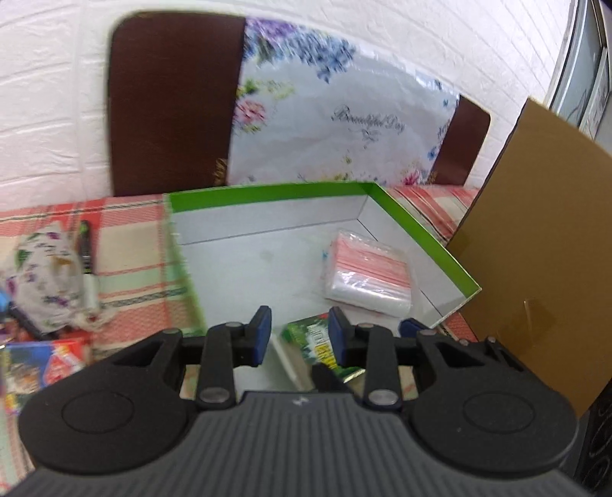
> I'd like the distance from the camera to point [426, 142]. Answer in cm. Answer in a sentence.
The depth of point [426, 142] is 53.3 cm.
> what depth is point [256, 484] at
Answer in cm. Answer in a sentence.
Along the camera's viewing axis, point [256, 484] is 3.6 cm out.
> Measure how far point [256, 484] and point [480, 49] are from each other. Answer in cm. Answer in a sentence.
The distance separating point [256, 484] and point [480, 49] is roughly 76.9 cm.
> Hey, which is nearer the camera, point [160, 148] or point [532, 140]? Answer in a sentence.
From the camera's viewpoint, the closer of point [160, 148] and point [532, 140] is point [532, 140].
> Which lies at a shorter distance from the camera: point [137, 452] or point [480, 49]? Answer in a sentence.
Weighing point [137, 452] against point [480, 49] for camera distance, the nearer is point [137, 452].
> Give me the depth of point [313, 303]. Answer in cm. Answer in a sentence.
The photo places point [313, 303] at a depth of 27.9 cm.
